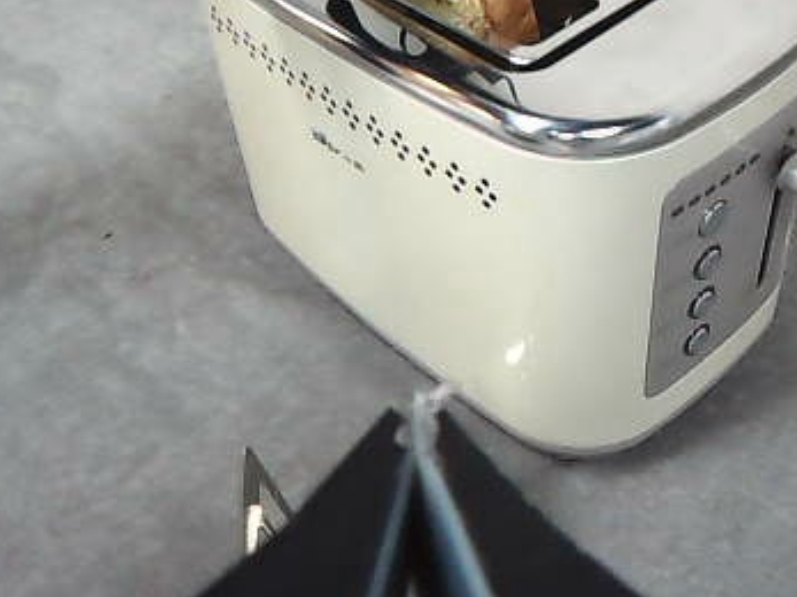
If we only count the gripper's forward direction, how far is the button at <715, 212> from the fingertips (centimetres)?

20.8 centimetres

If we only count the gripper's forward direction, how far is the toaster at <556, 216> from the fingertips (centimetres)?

18.5 centimetres

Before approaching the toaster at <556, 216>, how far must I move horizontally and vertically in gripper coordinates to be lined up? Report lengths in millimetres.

40 millimetres to the right, 40 millimetres down

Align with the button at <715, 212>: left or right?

right

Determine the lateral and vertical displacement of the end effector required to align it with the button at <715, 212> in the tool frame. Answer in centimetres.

9.6 centimetres to the right, 4.7 centimetres down

